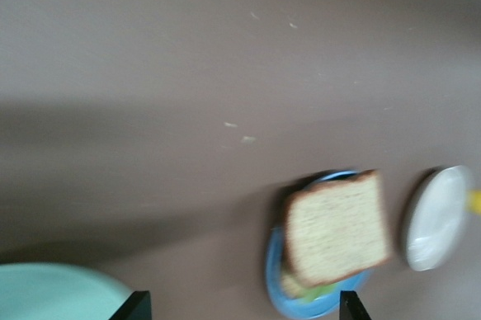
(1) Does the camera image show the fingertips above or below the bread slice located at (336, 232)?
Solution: In the camera image, the fingertips are below the bread slice located at (336, 232).
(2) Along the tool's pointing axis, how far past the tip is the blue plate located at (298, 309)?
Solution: The blue plate located at (298, 309) is 24.6cm ahead.
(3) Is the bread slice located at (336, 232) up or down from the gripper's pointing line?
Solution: For pointing at the bread slice located at (336, 232), the required vertical shift in the gripper's own frame is down.
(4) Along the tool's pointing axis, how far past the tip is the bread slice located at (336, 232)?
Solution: The bread slice located at (336, 232) is 21.9cm ahead.
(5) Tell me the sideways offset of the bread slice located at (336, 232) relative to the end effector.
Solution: For the bread slice located at (336, 232): 9.3cm to the right.
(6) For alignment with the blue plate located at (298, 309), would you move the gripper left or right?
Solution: right
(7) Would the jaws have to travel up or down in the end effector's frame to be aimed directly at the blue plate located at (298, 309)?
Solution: For pointing at the blue plate located at (298, 309), the required vertical shift in the gripper's own frame is down.
